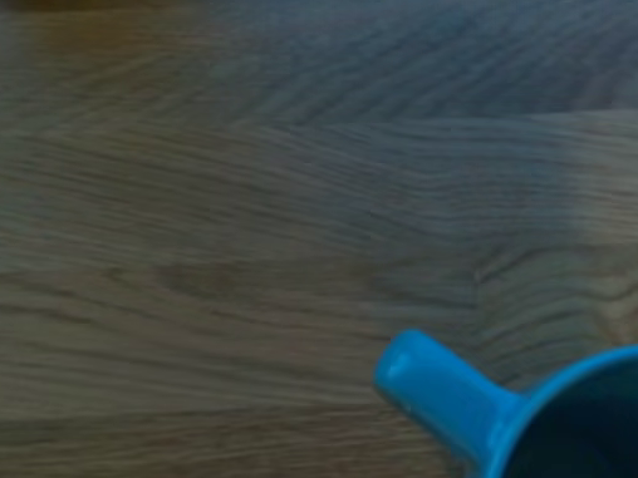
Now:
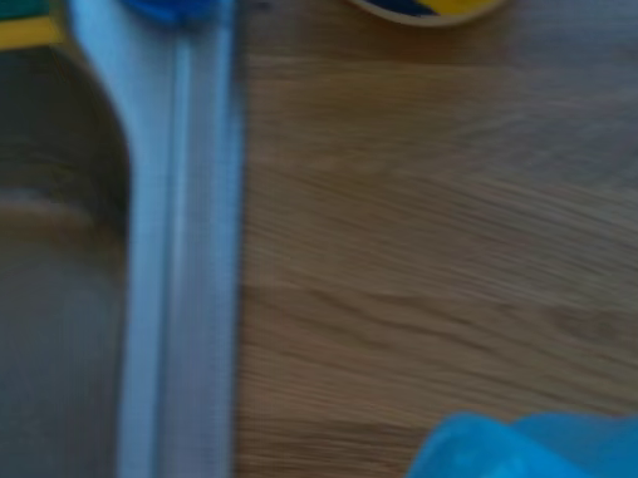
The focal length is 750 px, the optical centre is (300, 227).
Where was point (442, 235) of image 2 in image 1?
[47, 197]
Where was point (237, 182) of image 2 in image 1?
out of view
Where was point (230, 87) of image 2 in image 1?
out of view
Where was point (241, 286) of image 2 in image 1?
out of view
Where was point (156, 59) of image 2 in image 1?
out of view
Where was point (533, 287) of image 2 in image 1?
[150, 245]
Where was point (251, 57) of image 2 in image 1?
out of view
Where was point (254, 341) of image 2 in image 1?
out of view
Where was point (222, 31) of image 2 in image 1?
out of view
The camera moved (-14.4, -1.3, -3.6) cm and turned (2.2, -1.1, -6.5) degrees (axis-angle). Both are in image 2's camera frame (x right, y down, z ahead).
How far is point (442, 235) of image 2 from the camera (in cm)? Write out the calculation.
In image 1: (47, 197)
Lens distortion: small
With the camera's turn undone = (47, 197) rotated by (-2.2, 1.1, 6.5) degrees = (67, 198)
Parallax in x = 67 - 442 = -375 px
Pixels from centre = 67 - 300 = -233 px
Depth = (focal length * move right - pixels from centre * move ahead) / parallax = (750 * (-14.4) - (-233) * (-3.6)) / (-375) = (-10800 - 838.8) / (-375) = -11638.8 / (-375) = 31.0 cm
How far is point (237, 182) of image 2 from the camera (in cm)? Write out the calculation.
In image 1: out of view, so can't triangulate
Depth by eye ≈ 31.5 cm
